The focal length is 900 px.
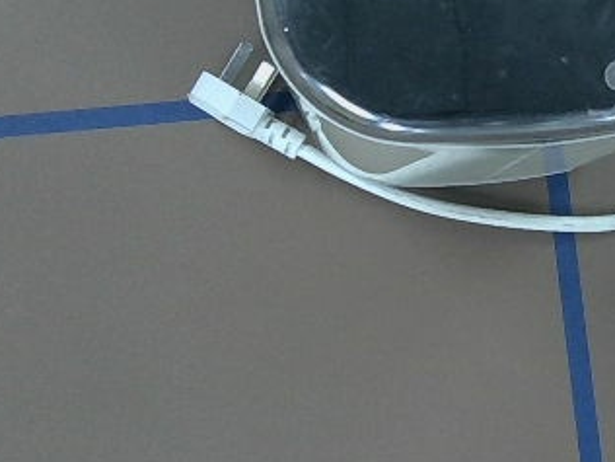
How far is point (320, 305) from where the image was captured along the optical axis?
1.395ft

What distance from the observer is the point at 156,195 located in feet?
1.421

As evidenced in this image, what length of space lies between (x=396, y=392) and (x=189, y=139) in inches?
5.99

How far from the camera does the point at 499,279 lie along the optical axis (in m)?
0.418

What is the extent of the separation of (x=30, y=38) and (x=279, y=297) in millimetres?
171

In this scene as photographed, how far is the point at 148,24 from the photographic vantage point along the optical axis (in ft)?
1.430

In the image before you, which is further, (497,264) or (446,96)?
(497,264)

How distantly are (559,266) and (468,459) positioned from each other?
97 mm

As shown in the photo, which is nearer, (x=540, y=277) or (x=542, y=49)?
(x=542, y=49)

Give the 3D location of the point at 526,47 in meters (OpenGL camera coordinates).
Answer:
(0.059, 0.049, -0.238)

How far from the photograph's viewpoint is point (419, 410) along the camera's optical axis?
1.378 feet

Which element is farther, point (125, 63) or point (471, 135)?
point (125, 63)

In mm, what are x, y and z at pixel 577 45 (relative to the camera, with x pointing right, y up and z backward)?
(73, 50, -237)

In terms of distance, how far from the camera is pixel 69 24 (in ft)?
1.441

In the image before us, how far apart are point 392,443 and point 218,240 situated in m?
0.122

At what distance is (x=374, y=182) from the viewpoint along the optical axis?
1.352ft

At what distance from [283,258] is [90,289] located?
0.089 m

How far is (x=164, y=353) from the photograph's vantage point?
0.431 meters

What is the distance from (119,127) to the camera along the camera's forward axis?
1.430 ft

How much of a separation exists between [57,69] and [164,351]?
142 millimetres

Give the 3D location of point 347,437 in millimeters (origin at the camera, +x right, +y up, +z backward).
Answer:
(19, -93, -423)
